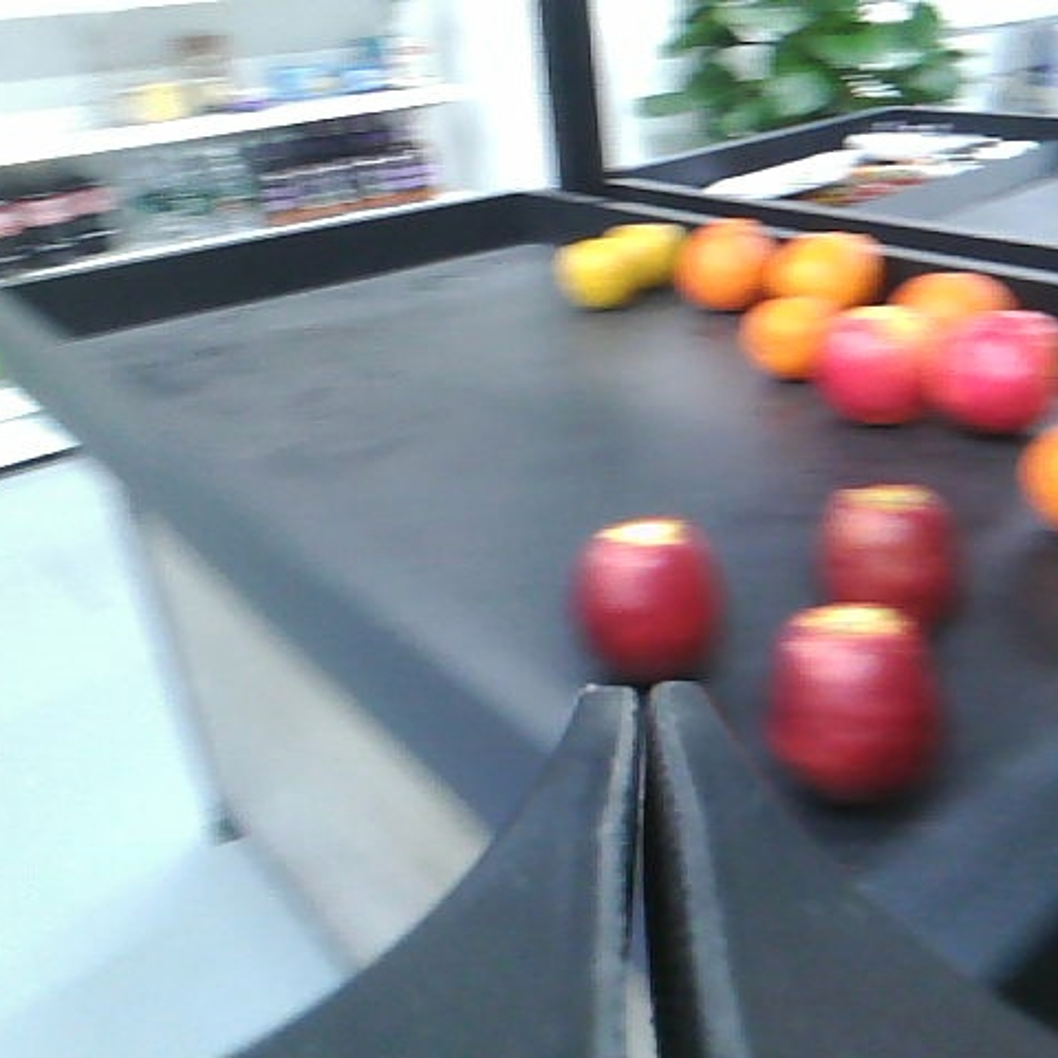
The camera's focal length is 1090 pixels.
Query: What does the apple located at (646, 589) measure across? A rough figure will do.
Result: 8 cm
